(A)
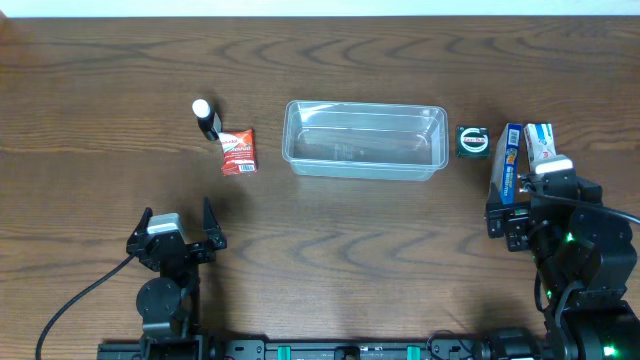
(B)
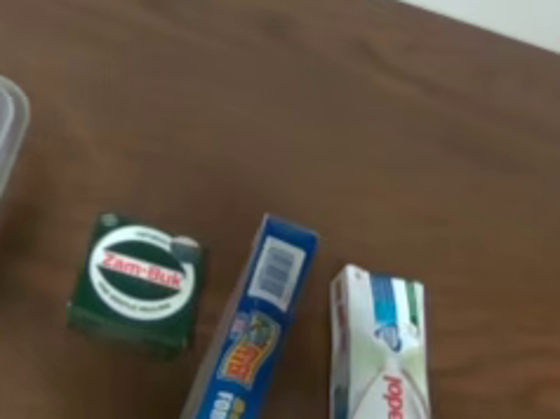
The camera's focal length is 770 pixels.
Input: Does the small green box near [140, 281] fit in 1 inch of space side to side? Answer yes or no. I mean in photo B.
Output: no
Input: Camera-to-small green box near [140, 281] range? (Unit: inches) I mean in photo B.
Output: 16
